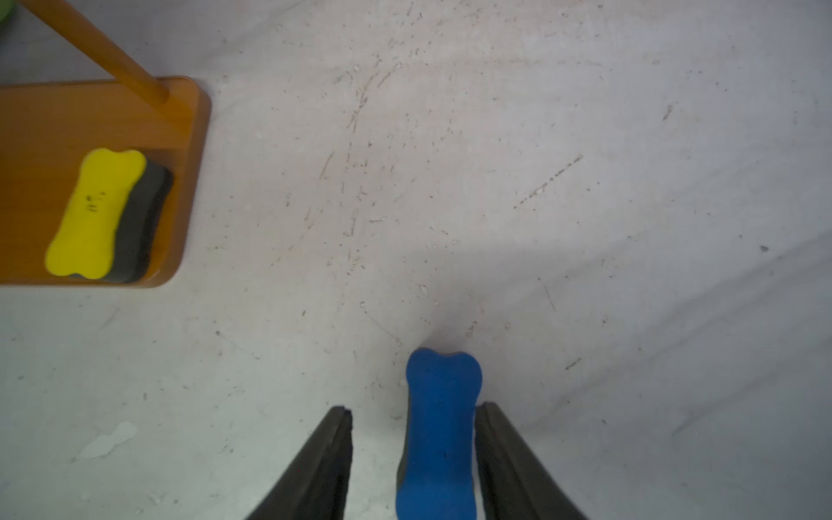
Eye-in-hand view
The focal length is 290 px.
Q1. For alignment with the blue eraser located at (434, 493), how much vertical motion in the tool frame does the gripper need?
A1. Approximately 57 mm down.

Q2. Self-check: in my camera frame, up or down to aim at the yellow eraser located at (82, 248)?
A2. Looks like up.

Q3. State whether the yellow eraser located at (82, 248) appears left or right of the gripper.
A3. My answer: left.

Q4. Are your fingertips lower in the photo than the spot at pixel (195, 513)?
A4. No.

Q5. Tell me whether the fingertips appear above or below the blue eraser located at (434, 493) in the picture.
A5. In the picture, the fingertips are above the blue eraser located at (434, 493).

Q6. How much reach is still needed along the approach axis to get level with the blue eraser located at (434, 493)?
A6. Roughly 8 mm ahead of the tips.

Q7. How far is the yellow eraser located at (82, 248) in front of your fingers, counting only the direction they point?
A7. That'd be 75 mm.

